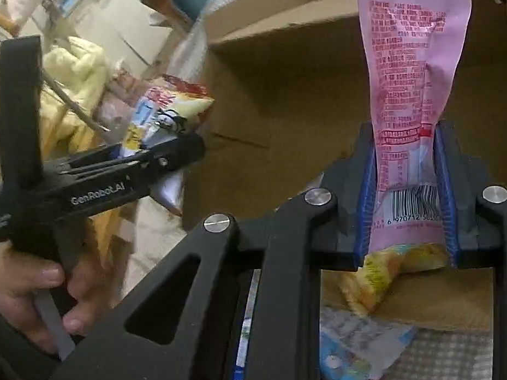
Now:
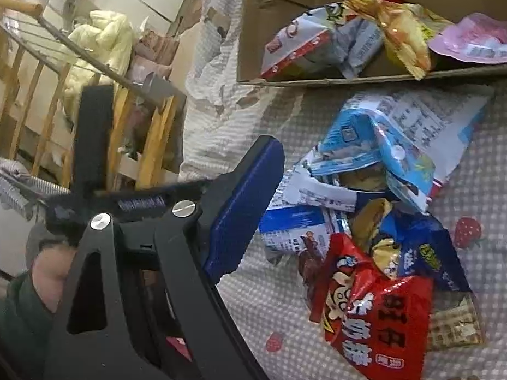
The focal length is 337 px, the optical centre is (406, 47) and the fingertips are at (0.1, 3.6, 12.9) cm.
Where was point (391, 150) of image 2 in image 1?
[325, 359]
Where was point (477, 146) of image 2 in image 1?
[418, 347]
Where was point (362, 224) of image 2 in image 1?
out of view
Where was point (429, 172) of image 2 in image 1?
[364, 373]
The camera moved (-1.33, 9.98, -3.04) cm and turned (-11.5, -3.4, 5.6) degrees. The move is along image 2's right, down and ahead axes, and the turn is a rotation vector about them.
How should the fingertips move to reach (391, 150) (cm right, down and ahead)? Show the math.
Same point in image 1: (325, 359)
Lens distortion: too large to triangulate
Depth by eye ≈ 20.1 cm
Right of the camera ≈ -0.9 cm
Down from the camera ≈ 6.3 cm
Offset = (right, down, depth) - fingertips = (-0.9, 6.3, 20.1) - (0.1, 3.6, 12.9) = (-1.0, 2.7, 7.2) cm
If I closed now, would that point be between the fingertips? no
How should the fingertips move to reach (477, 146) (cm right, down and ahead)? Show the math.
Same point in image 1: (418, 347)
Lens distortion: too large to triangulate
Depth by eye ≈ 23.6 cm
Right of the camera ≈ 5.3 cm
Down from the camera ≈ 7.3 cm
Offset = (right, down, depth) - fingertips = (5.3, 7.3, 23.6) - (0.1, 3.6, 12.9) = (5.2, 3.7, 10.7) cm
If I closed now, would that point be between the fingertips? no
